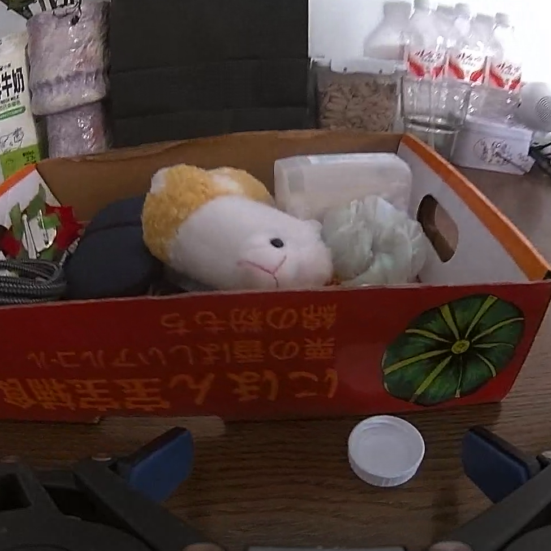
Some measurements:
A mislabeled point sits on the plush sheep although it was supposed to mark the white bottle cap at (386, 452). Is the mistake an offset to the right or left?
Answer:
left
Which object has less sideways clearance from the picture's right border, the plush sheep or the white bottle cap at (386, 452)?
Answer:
the white bottle cap
